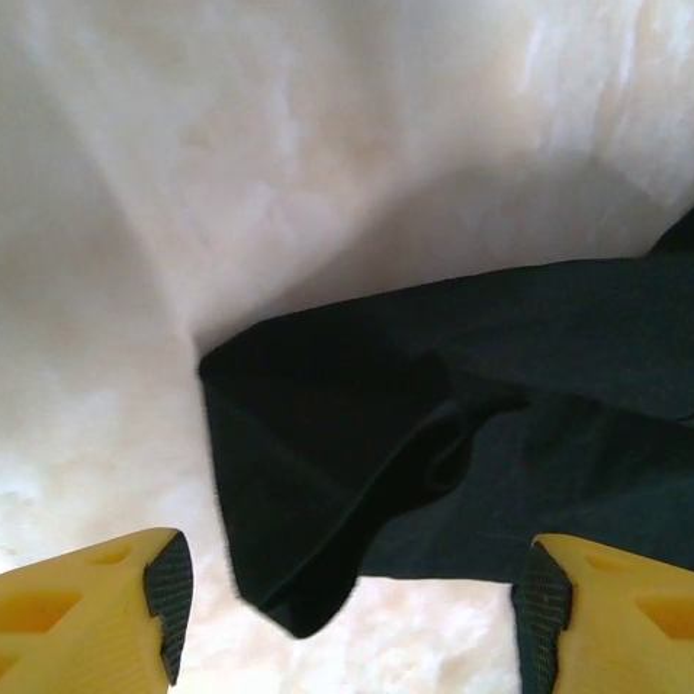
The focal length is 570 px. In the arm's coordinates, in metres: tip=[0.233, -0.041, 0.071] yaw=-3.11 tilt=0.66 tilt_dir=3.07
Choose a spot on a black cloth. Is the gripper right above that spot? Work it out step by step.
Black cloth: at (328, 392)
Where the gripper would land: (222, 415)
Error right in the picture ≈ 0.024 m
Error up in the picture ≈ 0.000 m
Picture right, in the arm's axes = (cos(yaw), sin(yaw)) = (cos(-3.11), sin(-3.11)) = (-1.000, -0.032)
Picture up, in the arm's axes = (-sin(yaw), cos(yaw)) = (0.032, -1.000)
Move = error right · picture right + error up · picture up = 0.024 · (-1.000, -0.032) + 0.000 · (0.032, -1.000) = (-0.024, -0.001) m
Target = tip + move = (0.233, -0.041) + (-0.024, -0.001) = (0.209, -0.042) m
Length of the move = √((-0.024)² + (-0.001)²) = 0.024 m
Lined up (within 0.02 m)? 0.024 ≥ 0.02, so no
